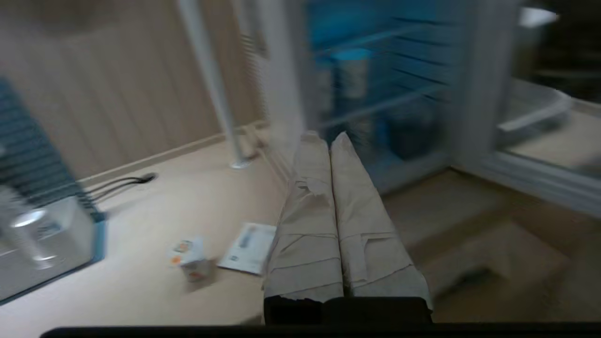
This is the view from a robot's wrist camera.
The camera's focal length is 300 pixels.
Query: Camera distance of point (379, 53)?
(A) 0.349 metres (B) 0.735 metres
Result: (B)
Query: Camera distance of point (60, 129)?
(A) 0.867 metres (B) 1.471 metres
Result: (A)
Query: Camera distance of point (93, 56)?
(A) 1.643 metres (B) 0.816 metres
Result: (B)
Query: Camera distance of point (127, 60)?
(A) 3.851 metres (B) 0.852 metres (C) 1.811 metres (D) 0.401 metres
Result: (B)
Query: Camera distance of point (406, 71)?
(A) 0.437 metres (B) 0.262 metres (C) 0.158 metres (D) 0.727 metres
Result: (D)
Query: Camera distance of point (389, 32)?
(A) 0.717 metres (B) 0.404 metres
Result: (A)
